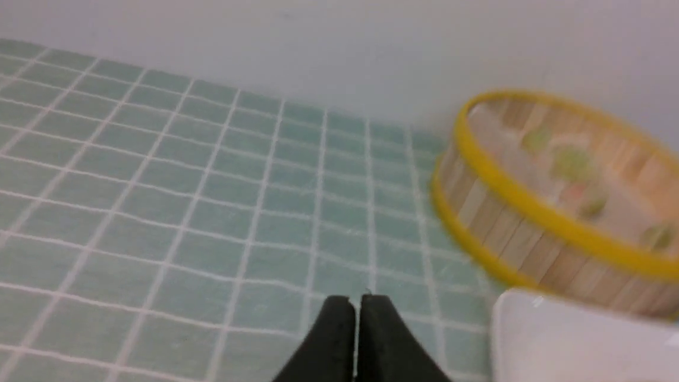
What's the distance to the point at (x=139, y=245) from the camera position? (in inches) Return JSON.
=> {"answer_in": 14.1}
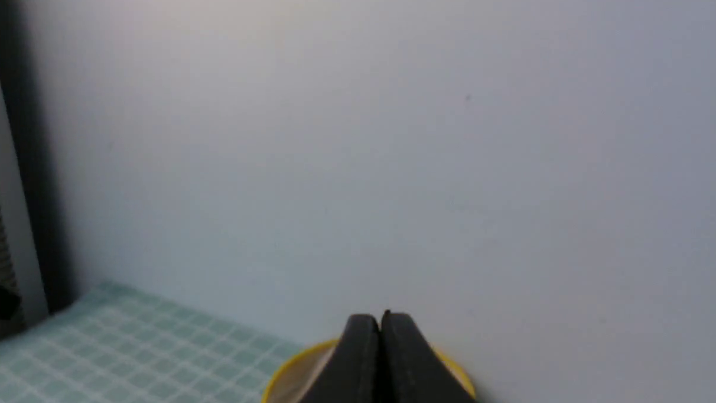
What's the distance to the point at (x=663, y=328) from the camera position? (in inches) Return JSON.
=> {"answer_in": 22.8}
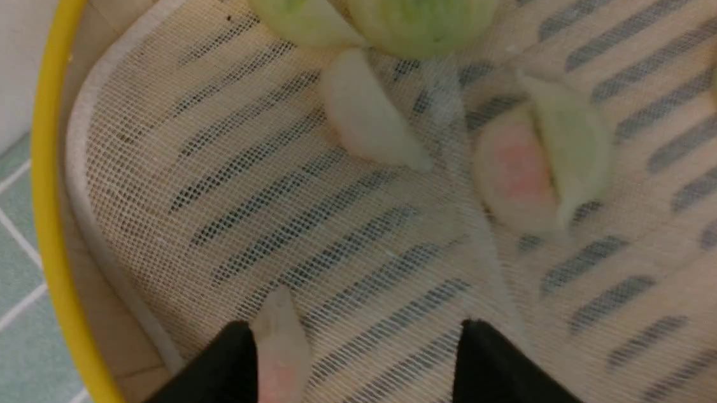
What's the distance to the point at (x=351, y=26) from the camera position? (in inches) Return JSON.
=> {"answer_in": 7.7}
